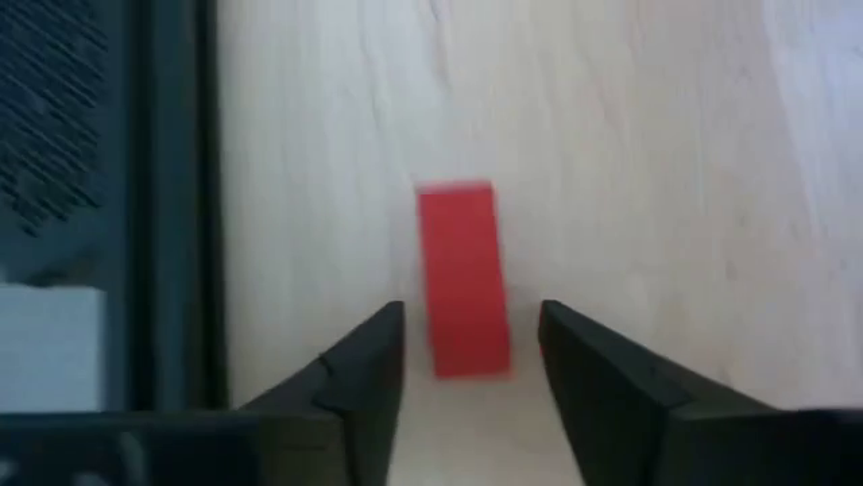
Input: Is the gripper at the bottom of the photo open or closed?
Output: The gripper is open, with a gap at its tips.
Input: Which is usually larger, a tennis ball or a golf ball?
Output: A tennis ball
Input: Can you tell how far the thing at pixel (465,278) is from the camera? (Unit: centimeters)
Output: 11.0 centimetres.
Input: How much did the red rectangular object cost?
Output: Can't tell from the photo
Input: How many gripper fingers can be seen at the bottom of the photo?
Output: Two
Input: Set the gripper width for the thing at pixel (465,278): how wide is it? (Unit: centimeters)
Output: 2.0 centimetres.
